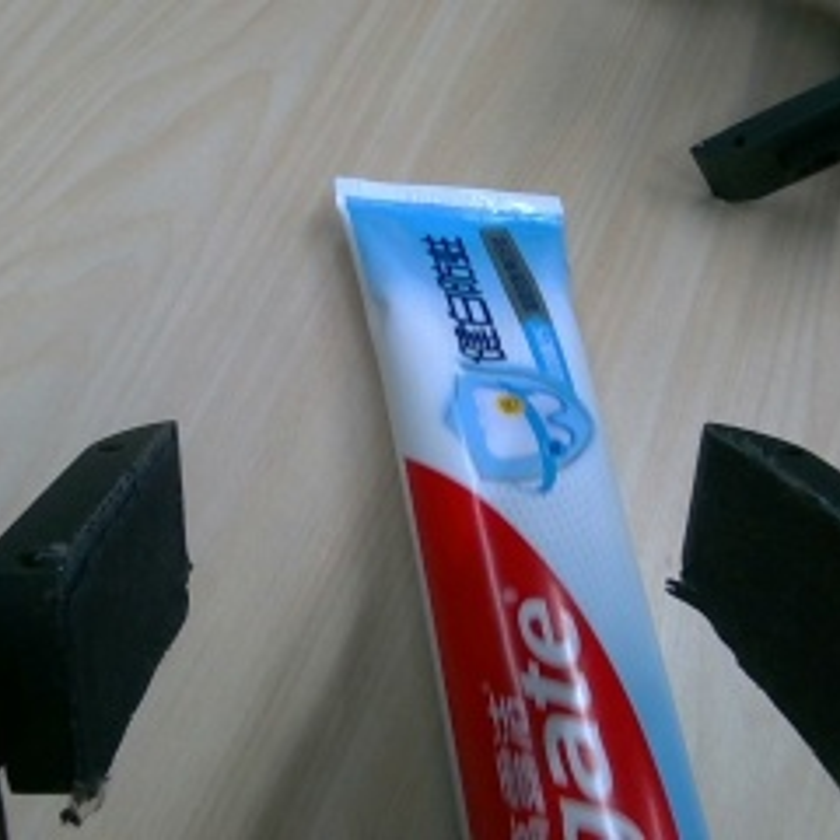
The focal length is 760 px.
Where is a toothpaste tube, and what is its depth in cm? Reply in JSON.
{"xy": [565, 726], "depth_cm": 11.5}
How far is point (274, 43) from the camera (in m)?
0.220
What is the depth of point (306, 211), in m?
0.195
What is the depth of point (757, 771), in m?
0.147
